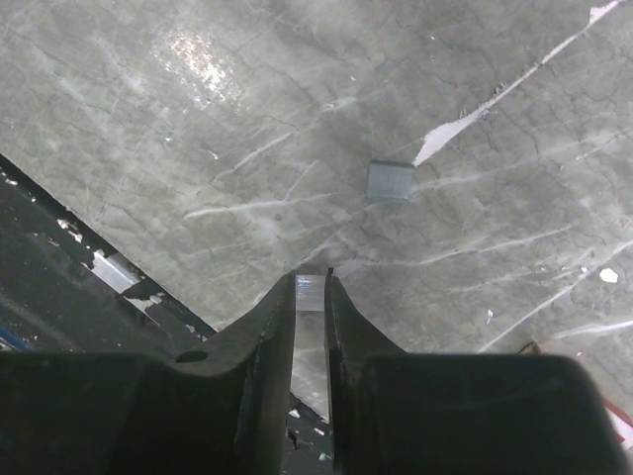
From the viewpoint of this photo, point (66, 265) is 14.9 centimeters away.
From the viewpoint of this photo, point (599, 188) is 13.4 centimeters away.
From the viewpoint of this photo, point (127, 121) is 12.7 centimeters away.
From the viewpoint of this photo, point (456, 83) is 12.1 centimeters away.
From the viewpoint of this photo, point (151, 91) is 12.4 centimeters away.
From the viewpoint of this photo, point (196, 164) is 13.3 centimeters away.
